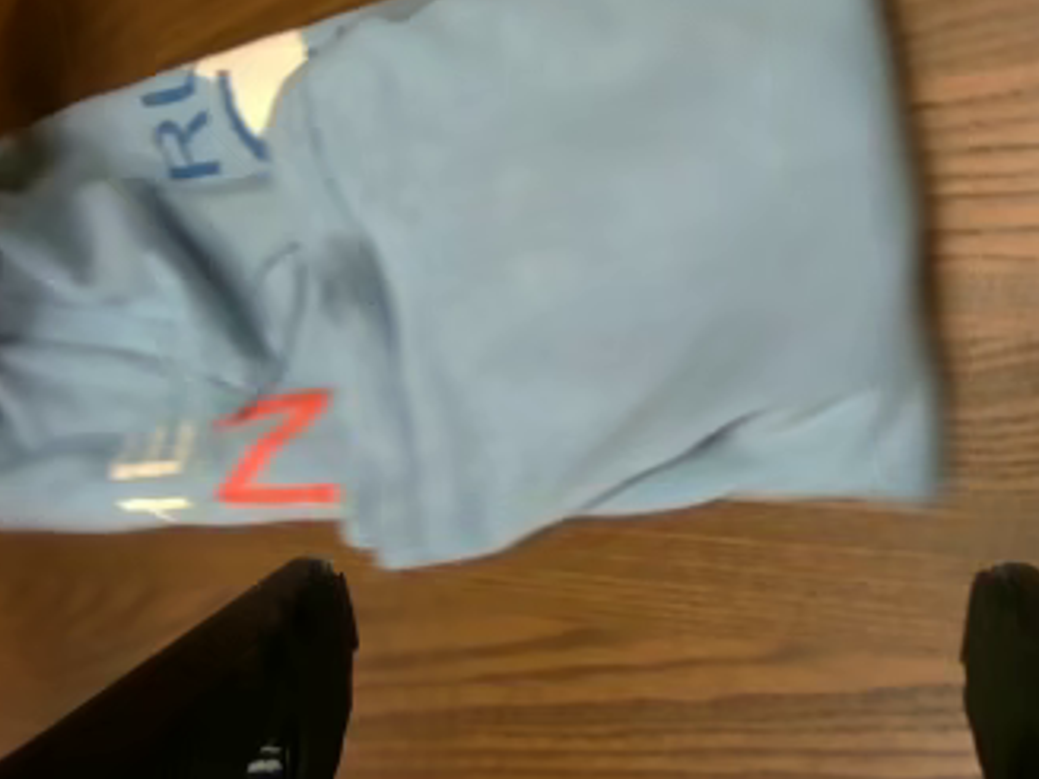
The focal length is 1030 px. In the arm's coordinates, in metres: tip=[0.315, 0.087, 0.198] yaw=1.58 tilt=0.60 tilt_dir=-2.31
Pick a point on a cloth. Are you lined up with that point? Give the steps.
Cloth: at (468, 300)
Spot straight below the gripper: (1001, 347)
Gap right in the picture ~ -0.169 m
Gap up in the picture ~ 0.006 m
Picture right, in the arm's axes = (cos(yaw), sin(yaw)) = (cos(1.58), sin(1.58)) = (-0.009, 1.000)
Picture up, in the arm's axes = (-sin(yaw), cos(yaw)) = (-1.000, -0.009)
Move = gap right * picture right + gap up * picture up = -0.169 * (-0.009, 1.000) + 0.006 * (-1.000, -0.009) = (-0.004, -0.169) m
Target = tip + move = (0.315, 0.087) + (-0.004, -0.169) = (0.311, -0.082) m
Distance to move = sqrt((-0.004)**2 + (-0.169)**2) = 0.169 m
Lined up (within 0.02 m)? 0.169 >= 0.02, so no
